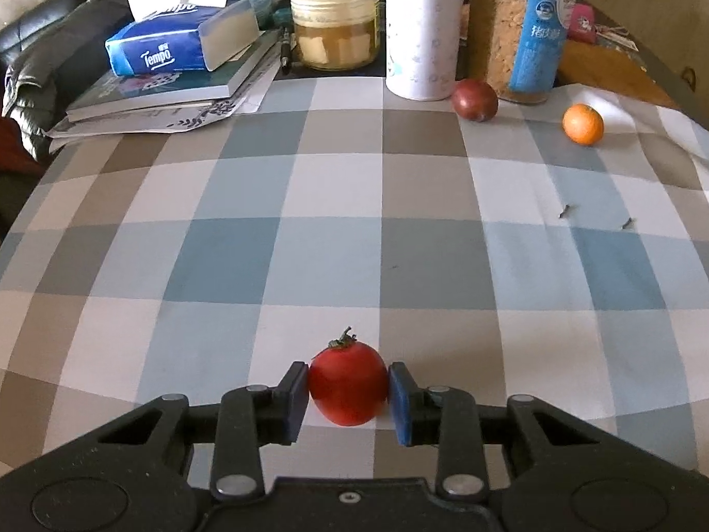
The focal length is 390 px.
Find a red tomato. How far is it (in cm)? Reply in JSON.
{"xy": [347, 377], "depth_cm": 14.0}
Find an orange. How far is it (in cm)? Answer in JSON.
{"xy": [581, 120], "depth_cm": 26.6}
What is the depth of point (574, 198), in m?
0.247
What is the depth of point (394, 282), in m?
0.215
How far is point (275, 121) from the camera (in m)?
0.309
